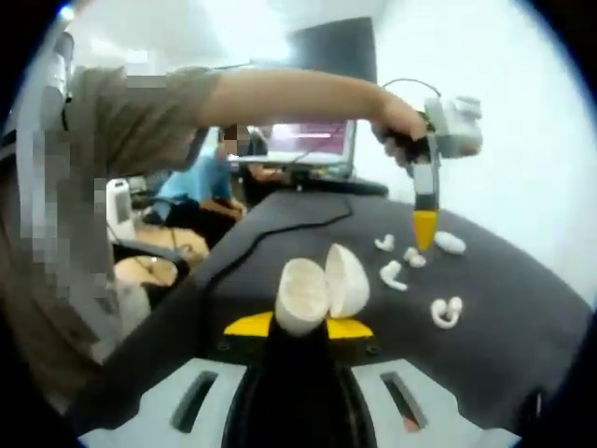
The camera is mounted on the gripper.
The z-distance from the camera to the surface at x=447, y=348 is 9 cm.
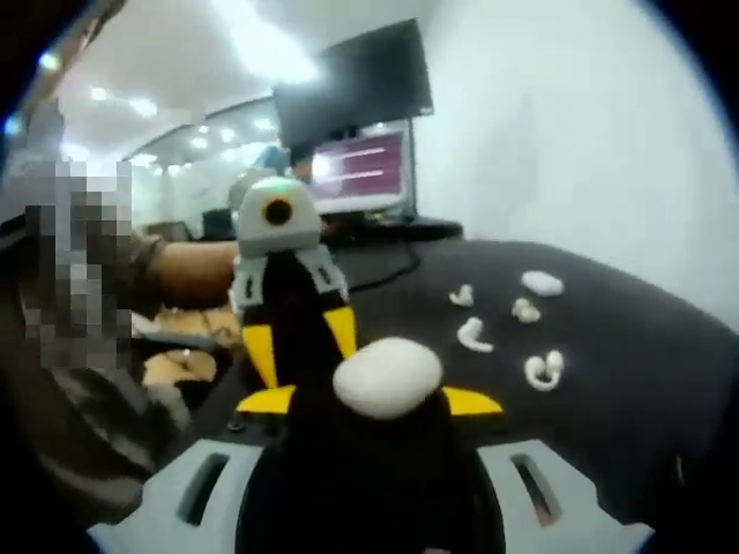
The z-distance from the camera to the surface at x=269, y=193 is 18 cm.
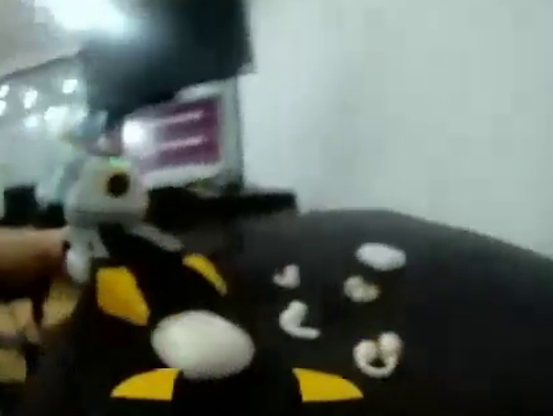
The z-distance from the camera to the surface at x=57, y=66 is 200 cm.
